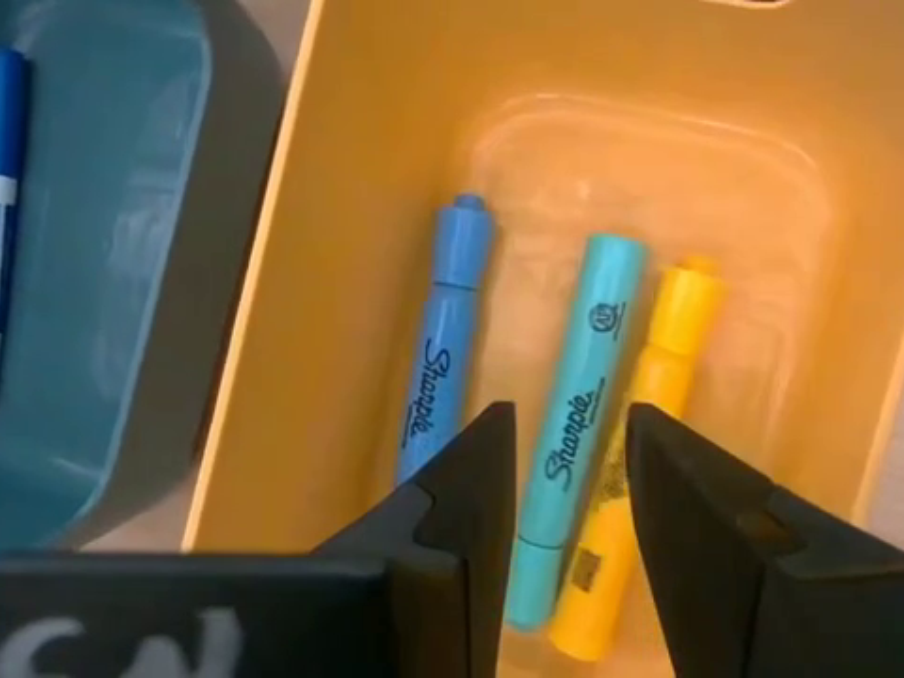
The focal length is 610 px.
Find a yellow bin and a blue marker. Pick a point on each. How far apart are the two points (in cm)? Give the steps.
Yellow bin: at (321, 226), depth ≈ 14.2 cm
Blue marker: at (443, 339), depth ≈ 18.0 cm
Difference in the image plane ≈ 3.6 cm
Depth difference = 18.0 − 14.2 = 3.8 cm
Distance = √(difference in the image plane² + depth difference²) = √(3.6² + 3.8²) = 5.2 cm
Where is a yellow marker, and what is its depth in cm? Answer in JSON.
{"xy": [665, 368], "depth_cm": 16.6}
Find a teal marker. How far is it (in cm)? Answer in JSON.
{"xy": [579, 387], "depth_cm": 16.7}
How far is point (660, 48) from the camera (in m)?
0.16
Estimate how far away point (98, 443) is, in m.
0.22
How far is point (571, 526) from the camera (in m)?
0.17
